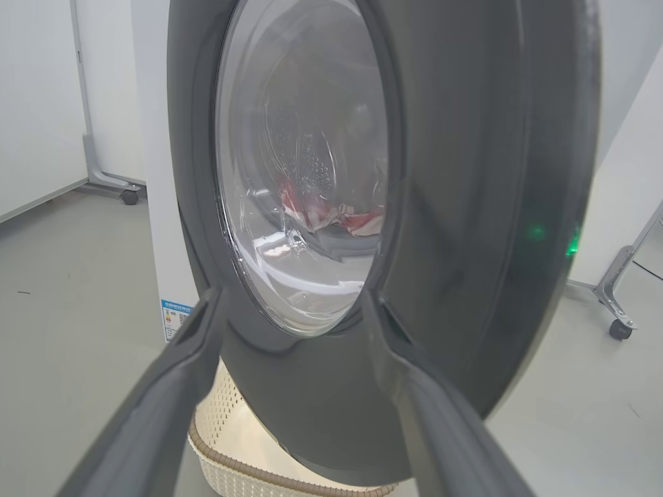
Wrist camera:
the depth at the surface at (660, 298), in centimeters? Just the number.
144
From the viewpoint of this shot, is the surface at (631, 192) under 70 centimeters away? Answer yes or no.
No.
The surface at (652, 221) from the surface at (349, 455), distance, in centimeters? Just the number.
132
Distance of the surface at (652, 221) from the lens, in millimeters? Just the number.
1067
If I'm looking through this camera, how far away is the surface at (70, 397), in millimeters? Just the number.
549
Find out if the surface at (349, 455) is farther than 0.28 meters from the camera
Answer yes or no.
No.
